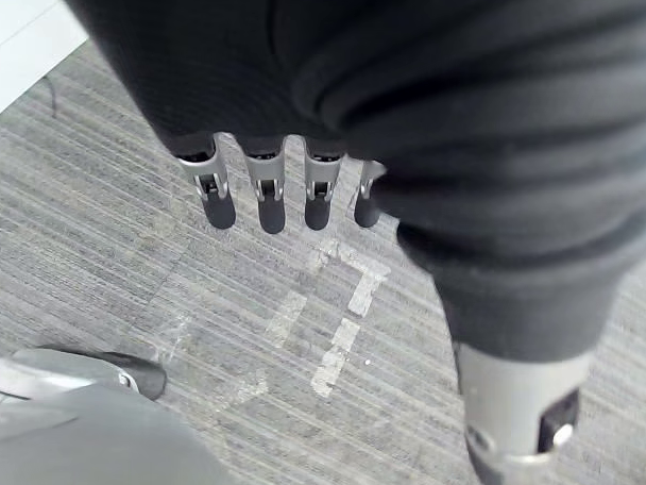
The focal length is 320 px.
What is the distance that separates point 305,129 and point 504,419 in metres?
0.09

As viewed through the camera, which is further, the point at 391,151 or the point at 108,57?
the point at 108,57

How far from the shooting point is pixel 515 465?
0.247 ft

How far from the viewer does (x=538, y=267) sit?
0.06 m

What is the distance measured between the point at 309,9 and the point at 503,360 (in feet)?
0.24

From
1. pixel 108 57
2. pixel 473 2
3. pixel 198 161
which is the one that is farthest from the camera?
pixel 198 161

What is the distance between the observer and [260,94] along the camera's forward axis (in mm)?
68

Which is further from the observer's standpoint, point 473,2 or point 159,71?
point 159,71

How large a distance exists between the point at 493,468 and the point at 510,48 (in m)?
0.09

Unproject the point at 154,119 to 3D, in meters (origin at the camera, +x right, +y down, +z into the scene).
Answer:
(-0.054, -0.039, 0.107)

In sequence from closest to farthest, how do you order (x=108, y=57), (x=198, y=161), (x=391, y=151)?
(x=391, y=151)
(x=108, y=57)
(x=198, y=161)

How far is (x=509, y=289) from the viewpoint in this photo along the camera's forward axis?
6.0 cm

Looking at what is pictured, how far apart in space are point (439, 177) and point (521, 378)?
0.05m

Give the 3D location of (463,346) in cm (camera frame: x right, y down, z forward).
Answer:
(3.3, 2.4, 7.3)

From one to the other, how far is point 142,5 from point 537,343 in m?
0.10

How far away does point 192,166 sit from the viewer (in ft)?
0.47

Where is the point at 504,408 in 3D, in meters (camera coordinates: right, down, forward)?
(0.042, 0.039, 0.073)

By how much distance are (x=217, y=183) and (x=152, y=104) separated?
0.203 ft

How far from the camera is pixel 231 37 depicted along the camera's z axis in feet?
0.17

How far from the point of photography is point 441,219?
0.06 metres

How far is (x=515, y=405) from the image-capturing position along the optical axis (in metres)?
0.07

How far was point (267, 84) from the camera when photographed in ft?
0.21
